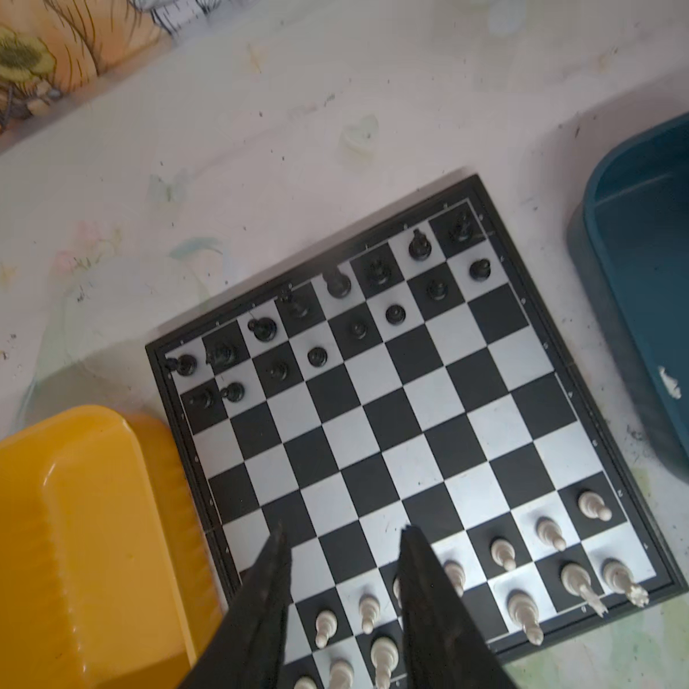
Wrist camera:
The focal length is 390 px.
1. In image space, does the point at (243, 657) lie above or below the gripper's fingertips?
below
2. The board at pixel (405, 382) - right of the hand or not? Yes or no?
yes
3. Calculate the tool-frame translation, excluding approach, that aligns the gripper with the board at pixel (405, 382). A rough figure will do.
right: 5 cm, down: 8 cm
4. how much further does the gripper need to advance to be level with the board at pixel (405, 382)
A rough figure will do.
approximately 20 cm
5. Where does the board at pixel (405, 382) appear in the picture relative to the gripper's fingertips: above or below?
above
